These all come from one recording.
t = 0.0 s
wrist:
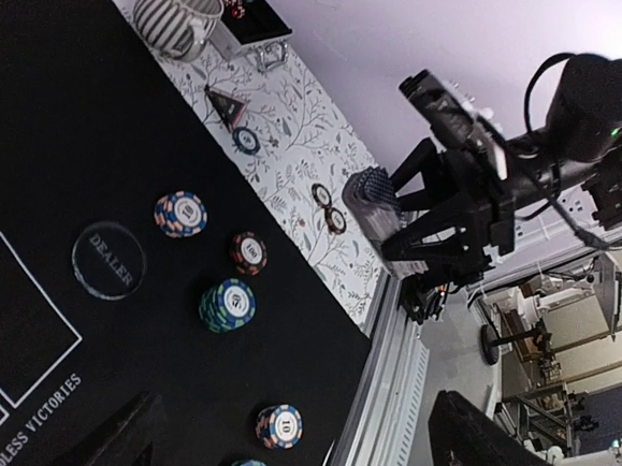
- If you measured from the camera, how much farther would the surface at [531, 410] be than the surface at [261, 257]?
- 103.4 in
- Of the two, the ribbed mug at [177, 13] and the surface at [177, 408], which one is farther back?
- The ribbed mug at [177, 13]
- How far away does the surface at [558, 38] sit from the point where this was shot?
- 20.3 in
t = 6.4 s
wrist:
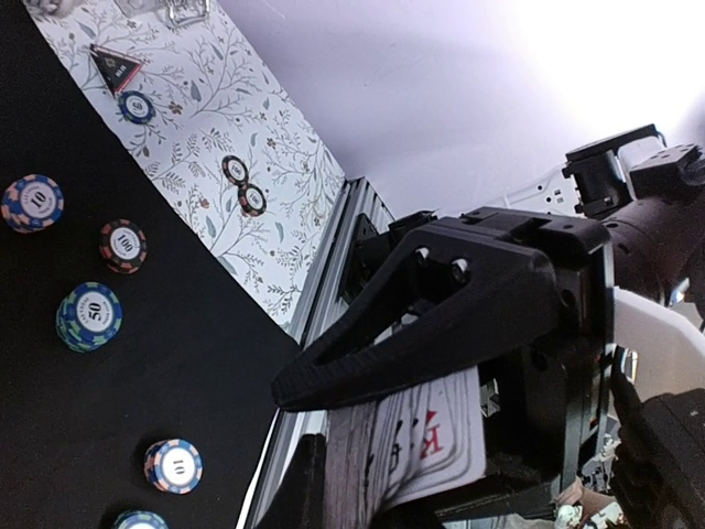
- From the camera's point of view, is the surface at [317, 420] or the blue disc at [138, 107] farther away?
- The surface at [317, 420]
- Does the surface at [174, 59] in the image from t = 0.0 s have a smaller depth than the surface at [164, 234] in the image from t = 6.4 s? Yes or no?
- No
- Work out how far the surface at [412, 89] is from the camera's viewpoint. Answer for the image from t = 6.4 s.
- 24.1 in
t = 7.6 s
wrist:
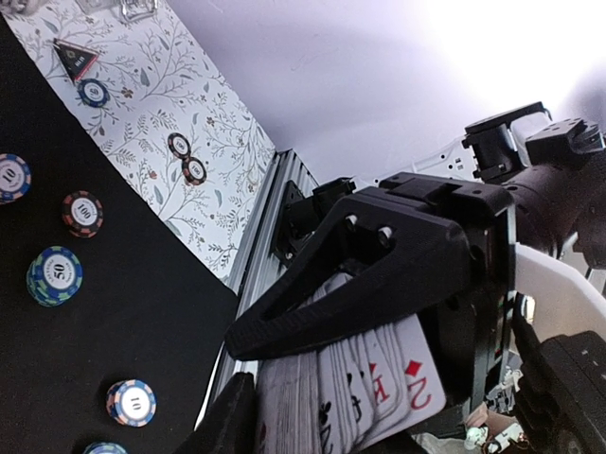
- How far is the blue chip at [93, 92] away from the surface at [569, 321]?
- 16.8 in
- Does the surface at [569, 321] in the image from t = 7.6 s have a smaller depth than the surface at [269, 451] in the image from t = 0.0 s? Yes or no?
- Yes
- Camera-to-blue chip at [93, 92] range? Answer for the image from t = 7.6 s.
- 11.5 in
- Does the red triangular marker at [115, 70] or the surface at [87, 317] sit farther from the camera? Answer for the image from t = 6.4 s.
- The red triangular marker at [115, 70]
